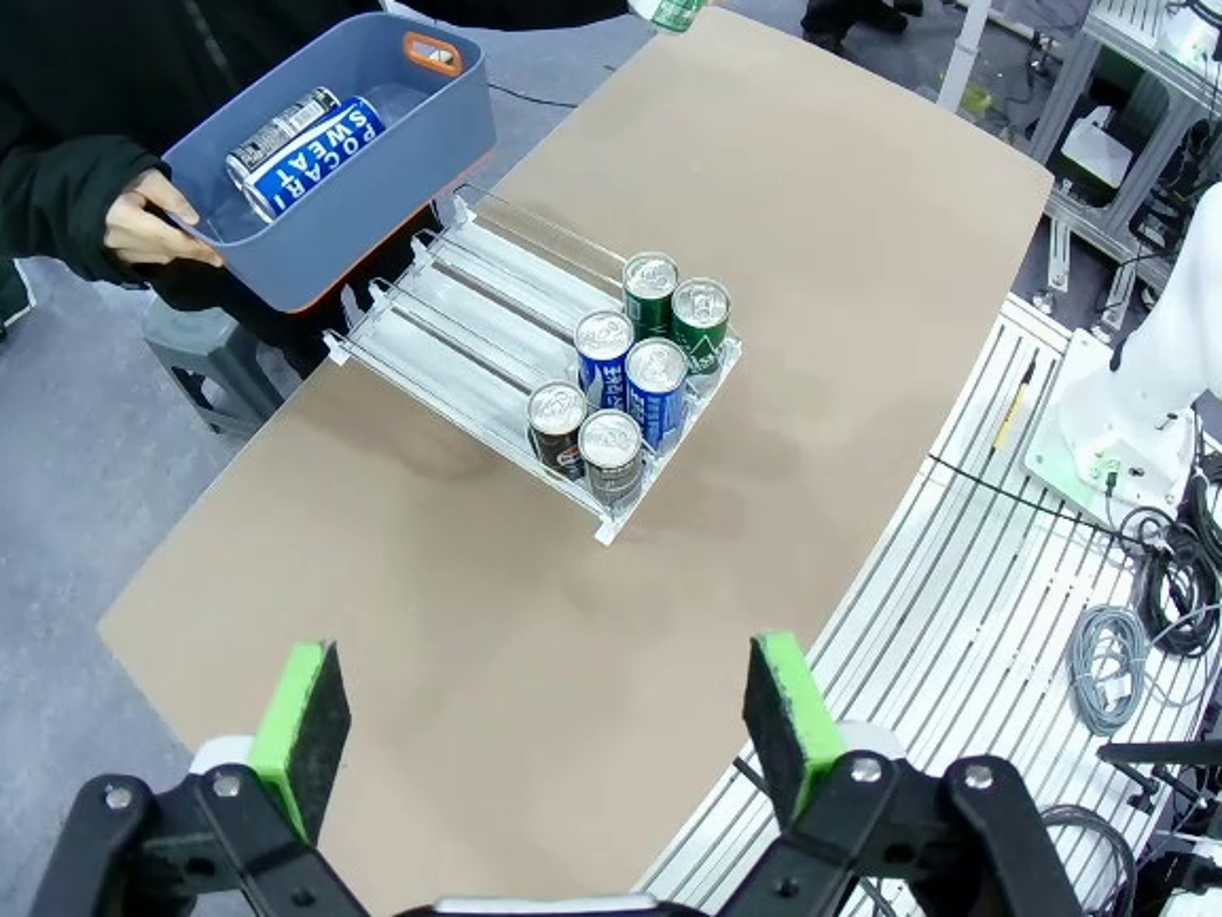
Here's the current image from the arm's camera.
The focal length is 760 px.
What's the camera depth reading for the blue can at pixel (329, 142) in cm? ~62.4 cm
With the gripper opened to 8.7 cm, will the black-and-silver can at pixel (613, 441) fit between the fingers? Yes
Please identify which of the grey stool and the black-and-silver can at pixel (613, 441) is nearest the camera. The black-and-silver can
